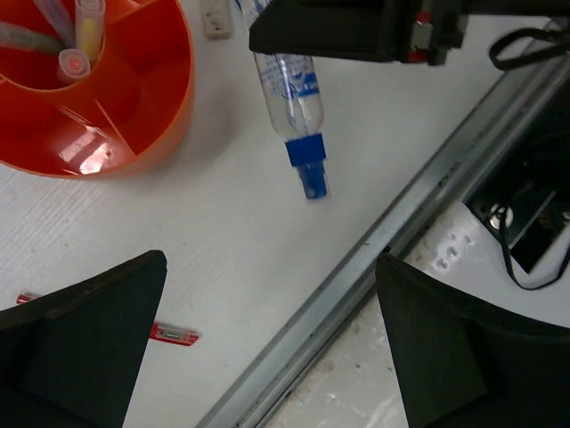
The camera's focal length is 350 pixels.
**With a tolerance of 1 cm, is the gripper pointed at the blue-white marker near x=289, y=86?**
no

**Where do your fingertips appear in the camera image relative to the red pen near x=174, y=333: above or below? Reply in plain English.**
The fingertips appear above the red pen near x=174, y=333 in the camera image.

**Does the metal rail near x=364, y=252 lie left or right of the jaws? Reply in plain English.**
For alignment with the metal rail near x=364, y=252, the direction of travel is right.

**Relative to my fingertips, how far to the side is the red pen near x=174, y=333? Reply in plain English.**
The side offset from the fingertips to the red pen near x=174, y=333 works out to 9.0 cm left.

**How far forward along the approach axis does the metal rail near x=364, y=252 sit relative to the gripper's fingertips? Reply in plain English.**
The approach depth from the fingertips to the metal rail near x=364, y=252 is about 11.3 cm.

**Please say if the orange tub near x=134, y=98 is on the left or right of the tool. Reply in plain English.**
To line up with the orange tub near x=134, y=98, the gripper must shift left.

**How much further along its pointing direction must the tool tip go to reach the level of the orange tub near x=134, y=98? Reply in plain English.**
The remaining forward travel before the fingers are even with the orange tub near x=134, y=98 is 14.9 cm.

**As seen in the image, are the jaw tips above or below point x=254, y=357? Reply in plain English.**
The jaw tips appear above point x=254, y=357 in the image.

